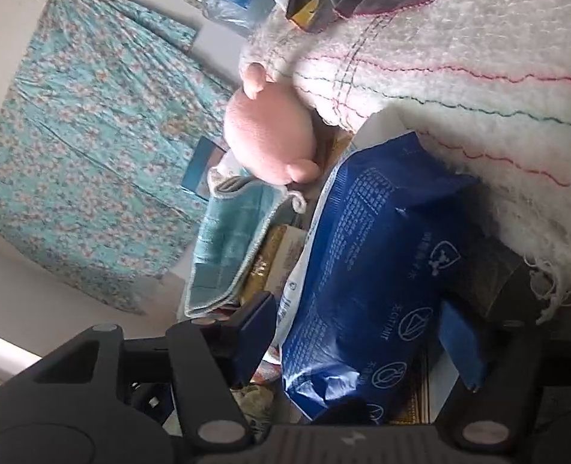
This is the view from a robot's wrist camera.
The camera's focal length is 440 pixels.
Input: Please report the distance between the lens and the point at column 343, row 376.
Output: The depth is 0.4 feet.
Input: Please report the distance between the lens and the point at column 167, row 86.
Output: The depth is 6.4 feet.
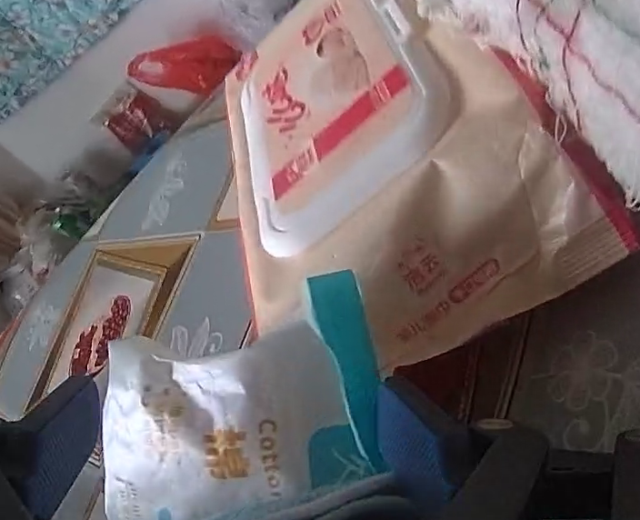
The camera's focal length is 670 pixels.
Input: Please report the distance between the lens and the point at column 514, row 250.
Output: The depth is 0.6 feet.
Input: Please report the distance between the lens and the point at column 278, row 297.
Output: The depth is 0.7 feet.
